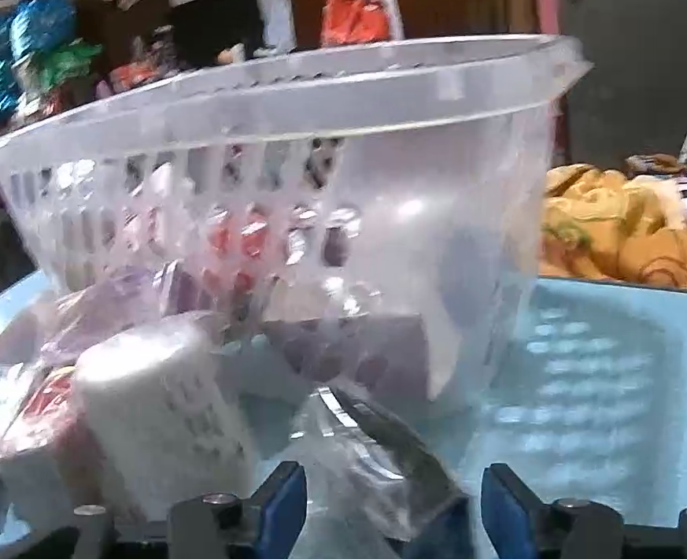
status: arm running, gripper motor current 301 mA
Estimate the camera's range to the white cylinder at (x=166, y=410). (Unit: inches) Approximately 5.8 inches.
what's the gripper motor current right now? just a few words it's 301 mA
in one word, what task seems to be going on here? sorting
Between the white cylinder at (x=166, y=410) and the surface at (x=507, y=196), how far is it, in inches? Approximately 5.2 inches.
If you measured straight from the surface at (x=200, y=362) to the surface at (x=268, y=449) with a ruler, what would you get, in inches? Approximately 2.8 inches.
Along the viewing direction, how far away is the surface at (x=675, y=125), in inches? Approximately 84.3 inches.
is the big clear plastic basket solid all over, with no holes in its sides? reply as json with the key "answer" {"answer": "no"}
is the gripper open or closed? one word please open
